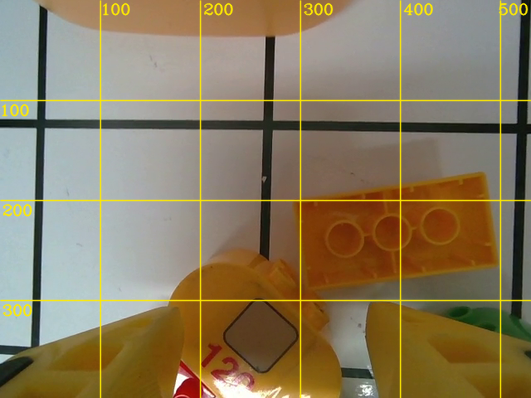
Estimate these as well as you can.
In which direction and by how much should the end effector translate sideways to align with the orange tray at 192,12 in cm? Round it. left 3
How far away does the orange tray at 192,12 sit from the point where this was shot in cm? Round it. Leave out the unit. 11
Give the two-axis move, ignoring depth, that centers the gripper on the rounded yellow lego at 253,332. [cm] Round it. left 1 and down 1
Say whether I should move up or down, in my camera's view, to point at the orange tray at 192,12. up
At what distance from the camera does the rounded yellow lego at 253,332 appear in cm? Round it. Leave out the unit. 10
